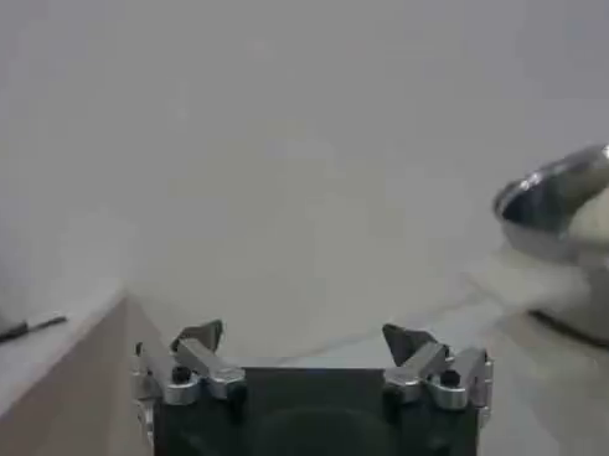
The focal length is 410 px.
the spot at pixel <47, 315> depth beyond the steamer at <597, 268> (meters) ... 0.372
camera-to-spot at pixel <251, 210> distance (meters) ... 0.623
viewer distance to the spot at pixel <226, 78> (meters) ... 0.582
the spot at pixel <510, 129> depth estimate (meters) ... 0.598
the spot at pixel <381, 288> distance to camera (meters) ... 0.652
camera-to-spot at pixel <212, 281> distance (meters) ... 0.647
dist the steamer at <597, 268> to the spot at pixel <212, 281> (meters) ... 0.518
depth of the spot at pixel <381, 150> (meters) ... 0.606
